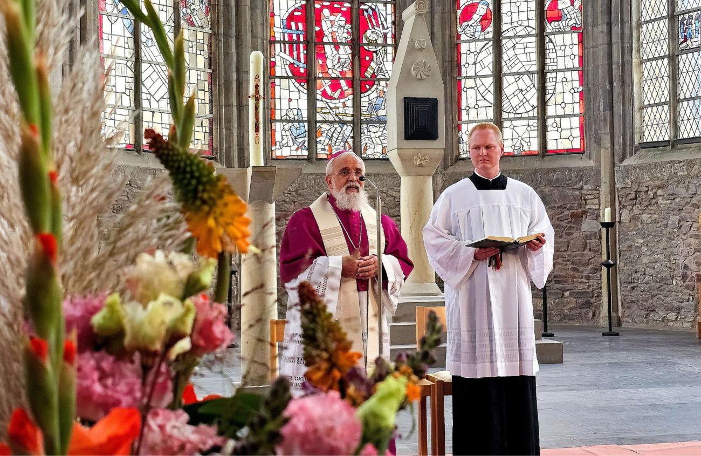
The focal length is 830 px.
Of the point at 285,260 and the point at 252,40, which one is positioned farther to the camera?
the point at 252,40

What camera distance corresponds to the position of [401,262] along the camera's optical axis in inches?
167

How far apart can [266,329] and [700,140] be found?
8.86m

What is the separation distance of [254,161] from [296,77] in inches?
315

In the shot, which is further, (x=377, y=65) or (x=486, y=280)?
(x=377, y=65)

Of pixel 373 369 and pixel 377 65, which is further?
pixel 377 65

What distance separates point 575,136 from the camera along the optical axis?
13.4 m

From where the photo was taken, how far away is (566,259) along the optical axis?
13.1 m

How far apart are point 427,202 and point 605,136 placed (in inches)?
213

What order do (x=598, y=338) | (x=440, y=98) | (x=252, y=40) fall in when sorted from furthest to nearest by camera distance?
(x=252, y=40) > (x=598, y=338) > (x=440, y=98)

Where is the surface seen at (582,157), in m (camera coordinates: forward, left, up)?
(13.12, -3.65, 1.10)

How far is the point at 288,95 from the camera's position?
44.6 ft

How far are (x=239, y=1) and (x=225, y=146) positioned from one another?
89.9 inches

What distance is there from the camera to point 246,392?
76cm

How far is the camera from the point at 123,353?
651mm

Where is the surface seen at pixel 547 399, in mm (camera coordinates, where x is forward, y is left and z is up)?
(6270, -1483, -1290)

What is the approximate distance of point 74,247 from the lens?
0.64 meters

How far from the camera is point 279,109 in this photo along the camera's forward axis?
44.4ft

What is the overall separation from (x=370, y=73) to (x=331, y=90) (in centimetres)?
71

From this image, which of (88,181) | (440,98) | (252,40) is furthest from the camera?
(252,40)

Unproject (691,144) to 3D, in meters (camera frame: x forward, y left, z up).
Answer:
(12.13, -4.97, 1.21)

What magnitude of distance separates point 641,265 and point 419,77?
19.1 feet

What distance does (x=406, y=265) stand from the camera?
13.9 ft
